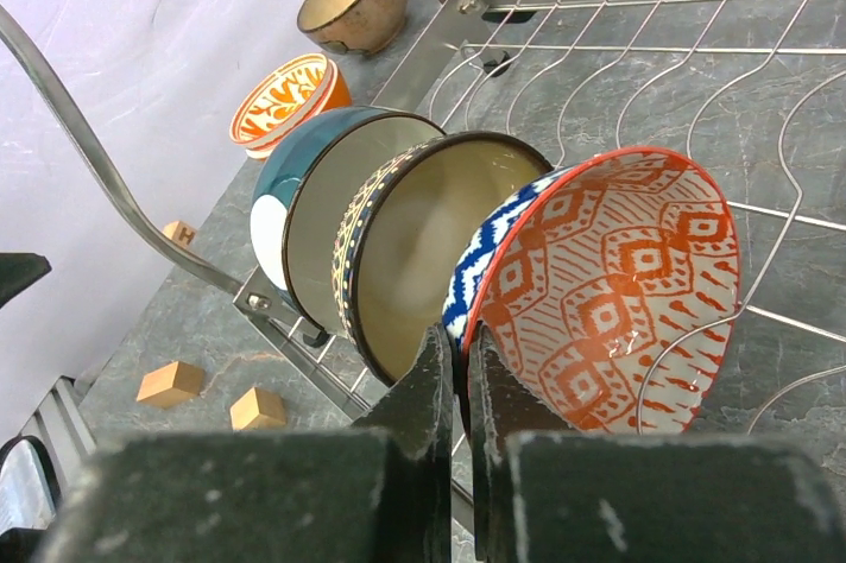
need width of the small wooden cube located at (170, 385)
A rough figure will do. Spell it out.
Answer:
three centimetres
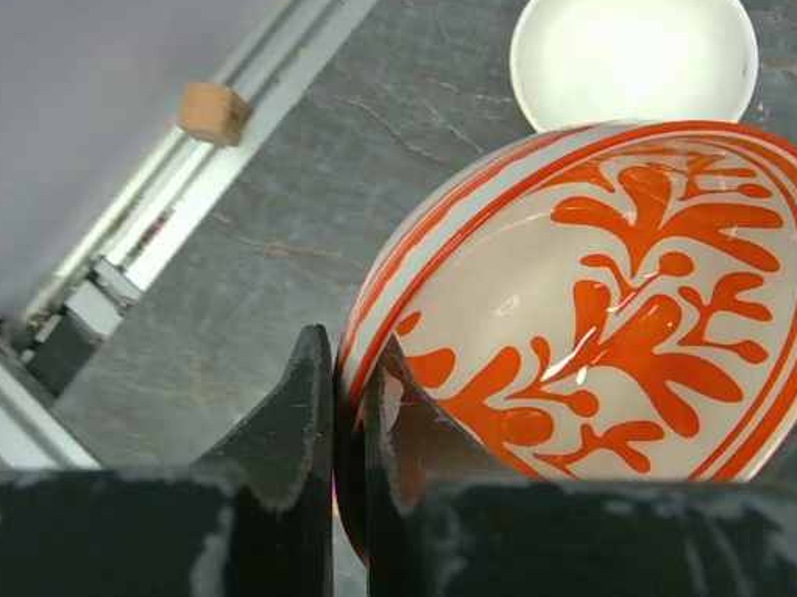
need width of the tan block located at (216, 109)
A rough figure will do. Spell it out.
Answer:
four centimetres
